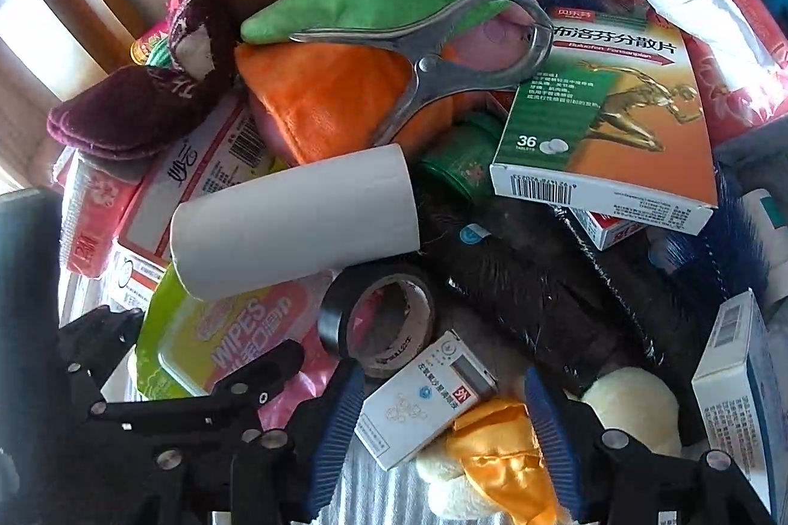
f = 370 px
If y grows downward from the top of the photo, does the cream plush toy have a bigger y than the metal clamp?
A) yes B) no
A
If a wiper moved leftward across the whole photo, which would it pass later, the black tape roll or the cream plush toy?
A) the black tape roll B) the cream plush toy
A
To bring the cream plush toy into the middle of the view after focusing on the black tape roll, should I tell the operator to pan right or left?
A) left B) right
B
